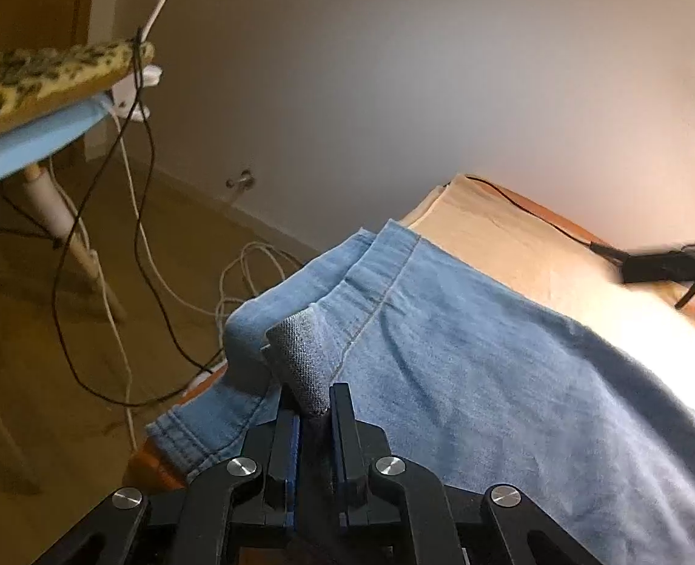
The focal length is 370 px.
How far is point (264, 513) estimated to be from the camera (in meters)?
0.062

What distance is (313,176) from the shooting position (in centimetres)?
79.5

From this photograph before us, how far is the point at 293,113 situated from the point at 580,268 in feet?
2.082

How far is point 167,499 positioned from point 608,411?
24.4 cm

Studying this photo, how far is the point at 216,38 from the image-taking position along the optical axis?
729 millimetres

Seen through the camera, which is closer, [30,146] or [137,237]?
[30,146]

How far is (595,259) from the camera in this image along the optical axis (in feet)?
1.435

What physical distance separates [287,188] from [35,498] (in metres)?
0.816

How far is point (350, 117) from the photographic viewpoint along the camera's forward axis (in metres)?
0.689

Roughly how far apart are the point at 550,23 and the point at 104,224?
1.100m

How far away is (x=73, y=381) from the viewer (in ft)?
1.664

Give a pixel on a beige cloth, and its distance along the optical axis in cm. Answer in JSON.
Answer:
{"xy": [523, 234], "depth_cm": 41.3}

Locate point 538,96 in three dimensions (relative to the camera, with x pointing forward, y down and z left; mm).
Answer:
(501, -307, -322)

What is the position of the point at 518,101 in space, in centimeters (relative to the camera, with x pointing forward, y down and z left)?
(52.3, -30.2, -29.1)

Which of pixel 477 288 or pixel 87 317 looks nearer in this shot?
pixel 477 288

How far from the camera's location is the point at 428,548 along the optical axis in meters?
0.048

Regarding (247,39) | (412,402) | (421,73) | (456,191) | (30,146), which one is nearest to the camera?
(412,402)

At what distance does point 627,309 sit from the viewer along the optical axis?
33.9cm
